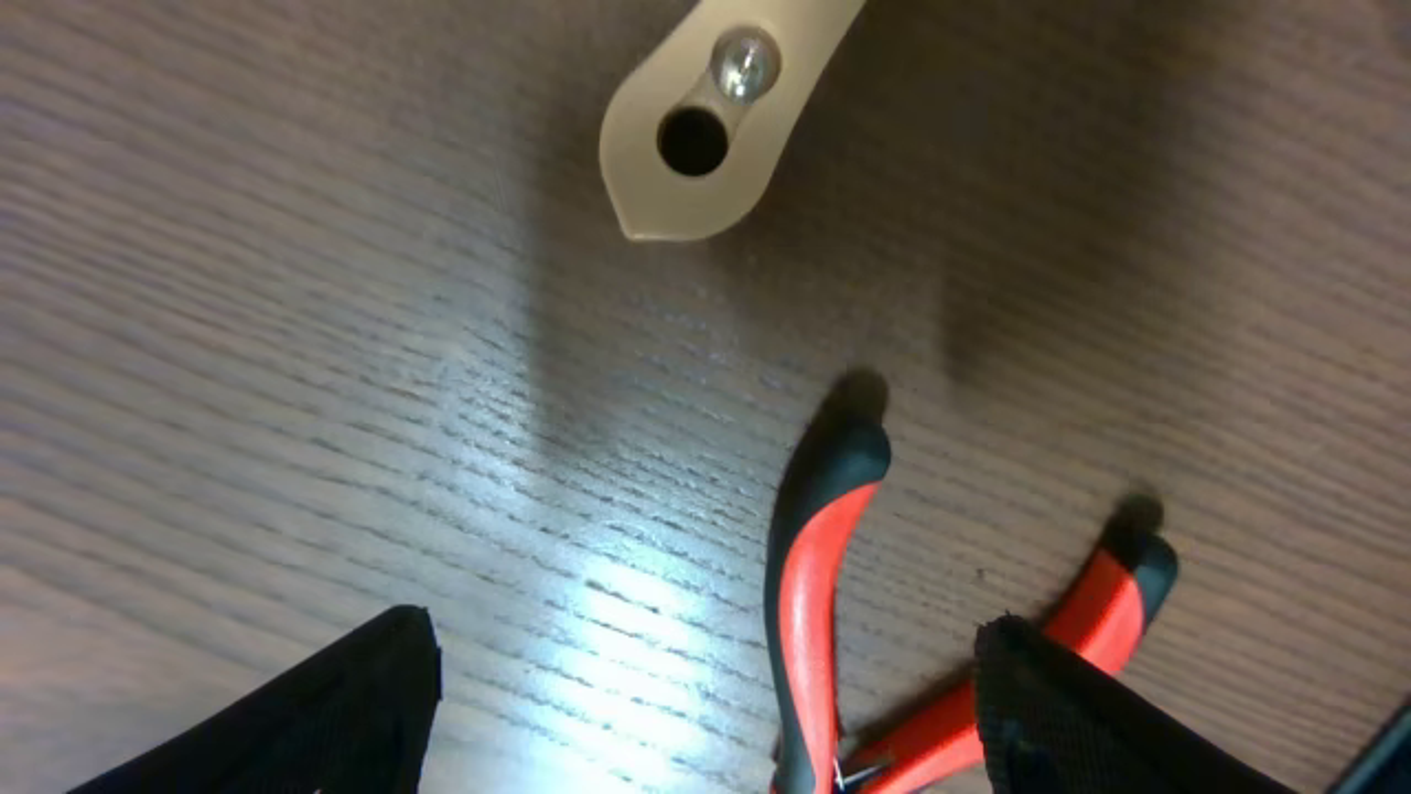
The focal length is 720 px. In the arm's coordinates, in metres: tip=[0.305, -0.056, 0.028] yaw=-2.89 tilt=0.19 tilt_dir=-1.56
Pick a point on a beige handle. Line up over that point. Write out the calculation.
Beige handle: pixel (673, 206)
Going straight down, the gripper lands at: (696, 516)
Offset right in the image ≈ -0.003 m
Offset up in the image ≈ 0.057 m
Image right, in the arm's axes = (cos(yaw), sin(yaw)) = (cos(-2.89), sin(-2.89)) = (-0.969, -0.249)
Image up, in the arm's axes = (-sin(yaw), cos(yaw)) = (0.249, -0.969)
Move = offset right × image right + offset up × image up = -0.003 × (-0.969, -0.249) + 0.057 × (0.249, -0.969) = (0.017, -0.054) m
New position = tip + move = (0.305, -0.056) + (0.017, -0.054) = (0.322, -0.110) m
Length of the move = √(0.017² + (-0.054)²) = 0.057 m
Lined up before moving (within 0.02 m)? 0.057 ≥ 0.02, so no
